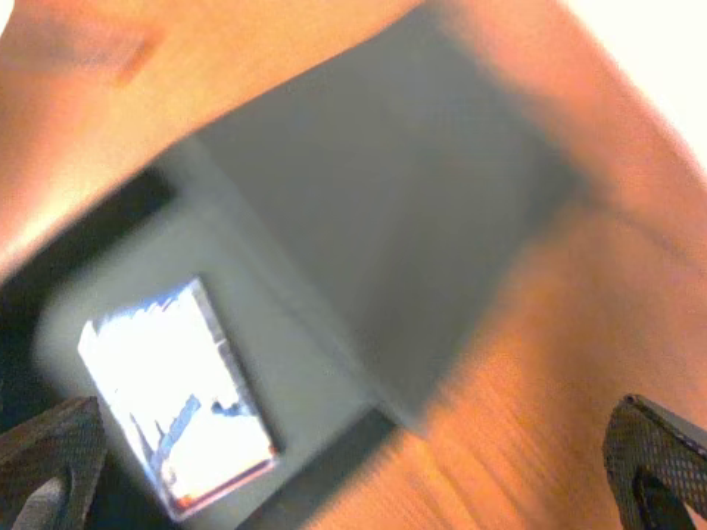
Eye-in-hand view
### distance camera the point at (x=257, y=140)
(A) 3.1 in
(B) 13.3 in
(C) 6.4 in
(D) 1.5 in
(B) 13.3 in

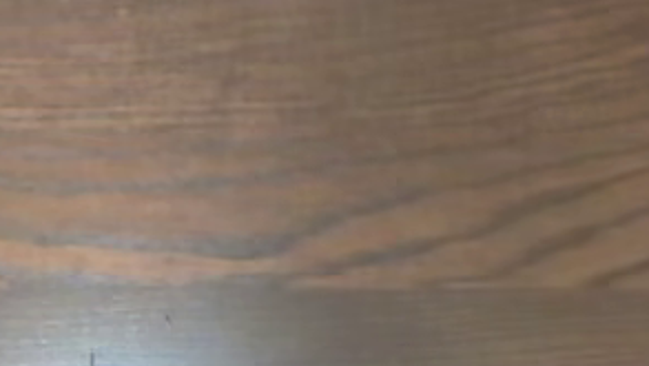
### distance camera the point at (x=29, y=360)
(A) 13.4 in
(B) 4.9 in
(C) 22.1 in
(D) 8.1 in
(A) 13.4 in

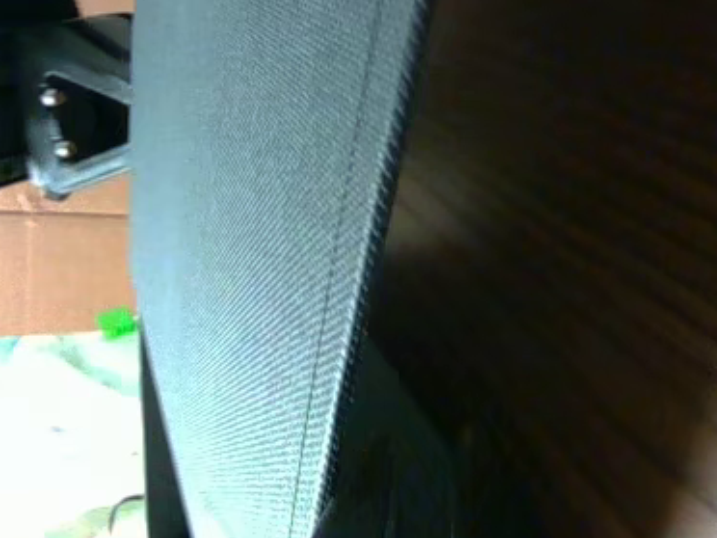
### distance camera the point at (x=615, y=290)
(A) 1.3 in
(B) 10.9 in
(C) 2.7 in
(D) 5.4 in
(D) 5.4 in

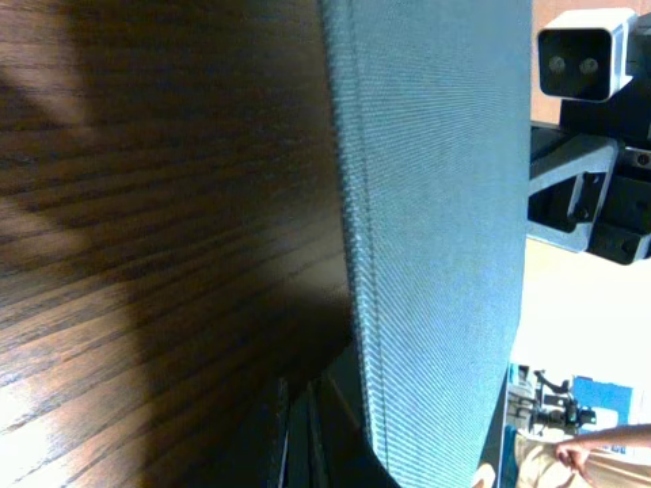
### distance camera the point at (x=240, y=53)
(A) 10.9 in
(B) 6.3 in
(B) 6.3 in

